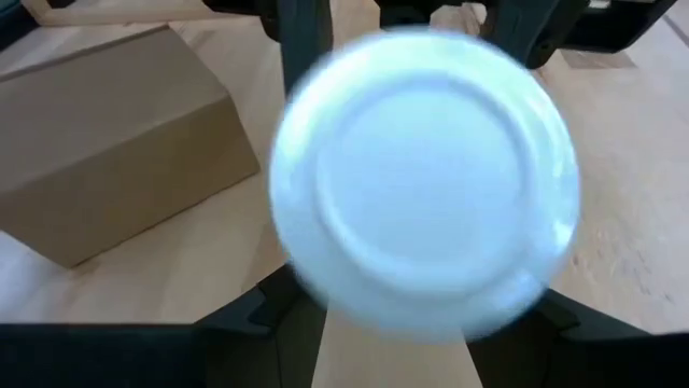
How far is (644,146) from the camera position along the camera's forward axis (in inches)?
8.57

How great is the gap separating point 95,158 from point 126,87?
0.053m

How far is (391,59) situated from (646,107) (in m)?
0.274

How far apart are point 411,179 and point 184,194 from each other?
6.40 inches

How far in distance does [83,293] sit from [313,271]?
16.7 centimetres

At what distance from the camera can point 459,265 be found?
6.1 centimetres

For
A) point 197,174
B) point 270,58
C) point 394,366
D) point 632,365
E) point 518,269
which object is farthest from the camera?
point 270,58

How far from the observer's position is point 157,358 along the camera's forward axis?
3.6 centimetres

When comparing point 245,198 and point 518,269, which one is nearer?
point 518,269

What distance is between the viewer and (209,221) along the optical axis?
0.640 feet

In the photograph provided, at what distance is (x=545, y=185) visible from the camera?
60 millimetres

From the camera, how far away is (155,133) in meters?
0.162

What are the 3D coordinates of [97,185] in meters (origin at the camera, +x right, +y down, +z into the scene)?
(-0.115, -0.006, 0.159)

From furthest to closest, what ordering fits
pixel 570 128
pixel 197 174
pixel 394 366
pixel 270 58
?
pixel 270 58
pixel 570 128
pixel 197 174
pixel 394 366

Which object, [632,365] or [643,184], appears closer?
[632,365]

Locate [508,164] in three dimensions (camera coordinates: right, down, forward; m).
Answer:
(0.029, -0.006, 0.062)

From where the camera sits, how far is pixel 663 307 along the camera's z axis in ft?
0.496

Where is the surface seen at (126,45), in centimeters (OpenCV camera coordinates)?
(-14.0, -9.7, 21.8)

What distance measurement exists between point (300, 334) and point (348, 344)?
3.29 inches

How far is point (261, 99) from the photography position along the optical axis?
27.3 cm

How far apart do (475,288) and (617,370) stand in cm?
2.2

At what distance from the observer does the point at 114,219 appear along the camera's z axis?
0.175 m

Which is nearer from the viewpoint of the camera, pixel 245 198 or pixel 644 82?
pixel 245 198
